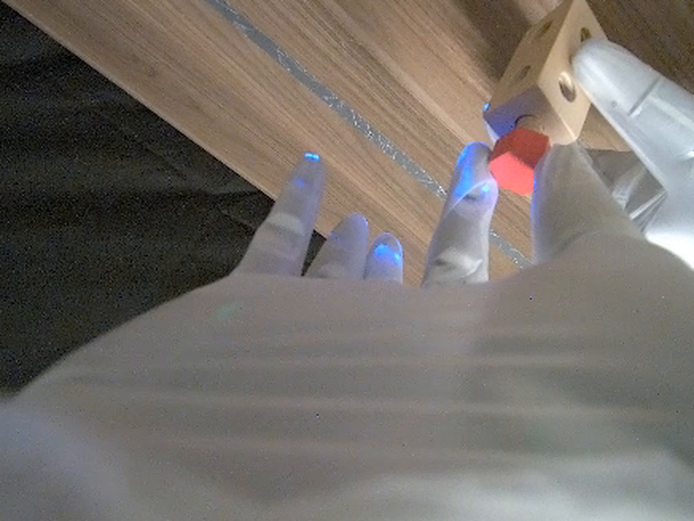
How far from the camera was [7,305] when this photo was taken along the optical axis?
0.470 m

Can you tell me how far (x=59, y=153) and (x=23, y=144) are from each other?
3.5cm

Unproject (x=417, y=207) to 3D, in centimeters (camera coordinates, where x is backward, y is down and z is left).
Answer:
(-45.4, -6.3, -9.5)

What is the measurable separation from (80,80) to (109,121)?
6.2 centimetres

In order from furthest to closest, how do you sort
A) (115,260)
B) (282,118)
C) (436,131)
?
1. (115,260)
2. (282,118)
3. (436,131)

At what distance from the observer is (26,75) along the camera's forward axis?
54.0 centimetres

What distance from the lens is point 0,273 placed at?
475 mm

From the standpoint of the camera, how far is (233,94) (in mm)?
458

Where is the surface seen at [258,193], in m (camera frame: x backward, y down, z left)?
(-0.612, -0.101, 0.138)

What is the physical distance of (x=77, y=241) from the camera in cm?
50.9

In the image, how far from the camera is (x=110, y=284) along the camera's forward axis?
0.509 meters

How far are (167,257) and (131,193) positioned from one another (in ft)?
0.309

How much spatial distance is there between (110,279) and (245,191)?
0.689 ft

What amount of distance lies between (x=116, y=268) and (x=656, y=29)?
605 mm

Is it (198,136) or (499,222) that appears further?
(198,136)

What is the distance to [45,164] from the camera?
519mm

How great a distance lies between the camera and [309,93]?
397 millimetres

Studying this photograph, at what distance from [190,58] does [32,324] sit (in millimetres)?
336

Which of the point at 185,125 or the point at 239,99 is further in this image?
the point at 185,125

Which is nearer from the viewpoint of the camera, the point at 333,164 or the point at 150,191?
the point at 333,164

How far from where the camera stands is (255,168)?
56.2 centimetres

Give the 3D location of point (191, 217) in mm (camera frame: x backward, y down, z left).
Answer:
(-565, -58, 221)

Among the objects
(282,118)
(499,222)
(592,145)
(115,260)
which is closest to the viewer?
(592,145)
